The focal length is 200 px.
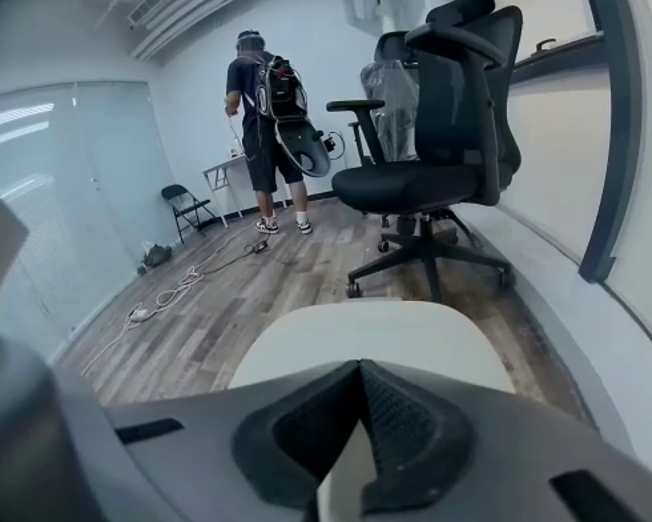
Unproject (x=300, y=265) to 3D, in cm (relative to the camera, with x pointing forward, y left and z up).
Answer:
(118.8, 15.3, -2.7)

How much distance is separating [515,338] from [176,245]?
3502mm

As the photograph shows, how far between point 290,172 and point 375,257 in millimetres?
1010

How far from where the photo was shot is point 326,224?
171.9 cm

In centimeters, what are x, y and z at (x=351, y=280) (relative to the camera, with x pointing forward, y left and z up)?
(80.4, -10.4, -7.8)

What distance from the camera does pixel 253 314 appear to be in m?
0.899

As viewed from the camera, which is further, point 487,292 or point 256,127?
point 256,127

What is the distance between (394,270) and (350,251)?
1.189 ft

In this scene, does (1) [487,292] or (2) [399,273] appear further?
(2) [399,273]

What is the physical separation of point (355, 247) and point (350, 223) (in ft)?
1.474

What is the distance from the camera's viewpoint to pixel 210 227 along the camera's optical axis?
2.910 meters

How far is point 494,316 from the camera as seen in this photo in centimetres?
52.1

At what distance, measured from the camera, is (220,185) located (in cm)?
248.9

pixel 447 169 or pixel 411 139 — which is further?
pixel 411 139

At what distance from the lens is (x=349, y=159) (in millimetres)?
2245

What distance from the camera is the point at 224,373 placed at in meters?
0.645

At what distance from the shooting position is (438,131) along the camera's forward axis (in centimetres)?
64.7
